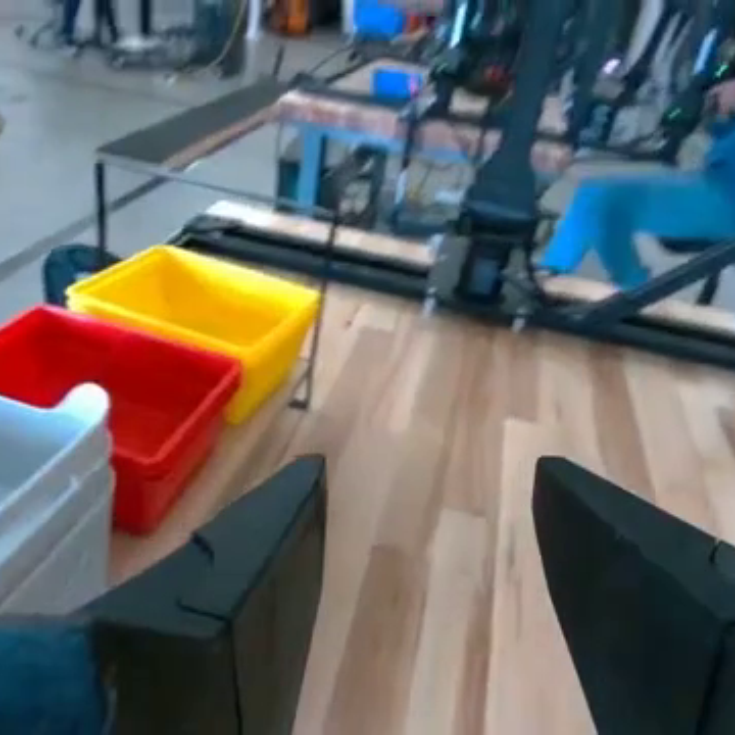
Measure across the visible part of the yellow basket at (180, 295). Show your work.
Actual size ≈ 15.7 cm
Edges: (134, 258), (290, 369)
Size in the image = sqrt((290 - 134)^2 + (369 - 258)^2) = 191 px
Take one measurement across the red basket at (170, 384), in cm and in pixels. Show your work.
Actual size ≈ 15.6 cm
Edges: (24, 314), (199, 463)
Size in the image = sqrt((199 - 24)^2 + (463 - 314)^2) = 230 px
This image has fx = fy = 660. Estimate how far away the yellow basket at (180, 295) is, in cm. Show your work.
Depth = focal length * actual size / size in the image = 660 * 15.7 / 191 = 54.3 cm
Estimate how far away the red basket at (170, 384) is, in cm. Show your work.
Depth = focal length * actual size / size in the image = 660 * 15.6 / 230 = 44.8 cm
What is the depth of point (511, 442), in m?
0.594
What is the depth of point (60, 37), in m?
5.149
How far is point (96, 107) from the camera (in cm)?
406.0
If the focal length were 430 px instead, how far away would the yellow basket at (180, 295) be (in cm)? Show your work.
Depth = focal length * actual size / size in the image = 430 * 15.7 / 191 = 35.3 cm
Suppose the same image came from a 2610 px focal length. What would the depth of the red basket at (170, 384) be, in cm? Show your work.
Depth = focal length * actual size / size in the image = 2610 * 15.6 / 230 = 177.0 cm
